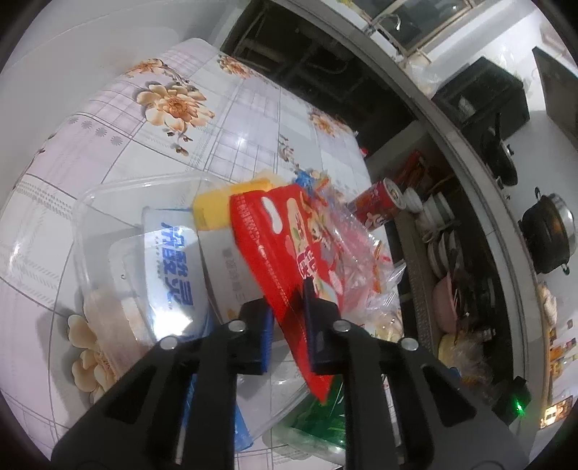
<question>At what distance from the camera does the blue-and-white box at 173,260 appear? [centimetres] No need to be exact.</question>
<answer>The blue-and-white box at 173,260 sits about 15 centimetres away.</answer>
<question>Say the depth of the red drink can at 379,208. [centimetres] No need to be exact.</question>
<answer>Its depth is about 32 centimetres.</answer>
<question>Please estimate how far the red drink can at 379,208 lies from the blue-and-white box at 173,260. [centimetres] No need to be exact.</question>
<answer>29 centimetres or so.</answer>
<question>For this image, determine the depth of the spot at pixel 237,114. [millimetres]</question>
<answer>332 millimetres or so.</answer>
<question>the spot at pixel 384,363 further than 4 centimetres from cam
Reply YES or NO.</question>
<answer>YES</answer>
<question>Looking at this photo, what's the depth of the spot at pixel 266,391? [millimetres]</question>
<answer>It's about 168 millimetres away.</answer>
